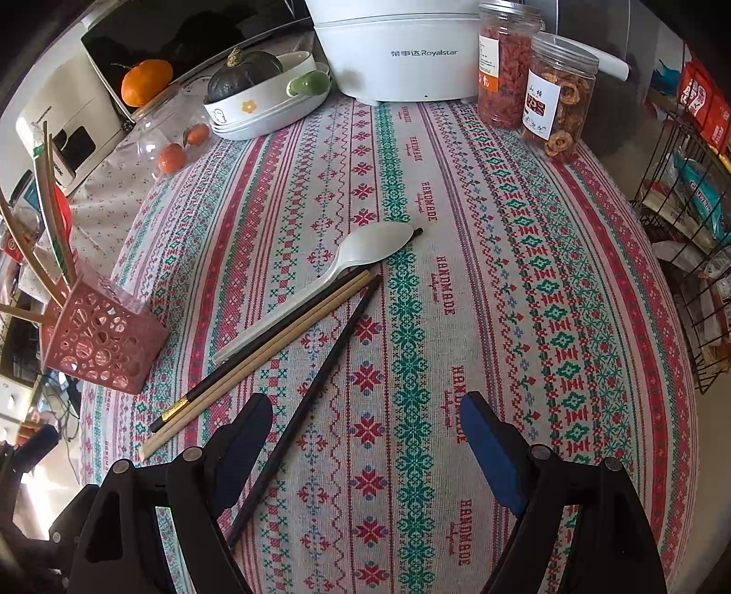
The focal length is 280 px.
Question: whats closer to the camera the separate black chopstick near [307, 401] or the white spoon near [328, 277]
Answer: The separate black chopstick.

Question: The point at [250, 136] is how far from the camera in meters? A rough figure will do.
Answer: 0.26 m.

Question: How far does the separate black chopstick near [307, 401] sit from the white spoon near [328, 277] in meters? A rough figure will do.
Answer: 0.08 m.

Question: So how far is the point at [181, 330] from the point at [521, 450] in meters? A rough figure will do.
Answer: 0.23 m.

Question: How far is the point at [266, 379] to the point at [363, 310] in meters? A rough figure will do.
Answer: 0.07 m.

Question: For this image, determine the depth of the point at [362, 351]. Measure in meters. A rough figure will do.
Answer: 0.16 m.

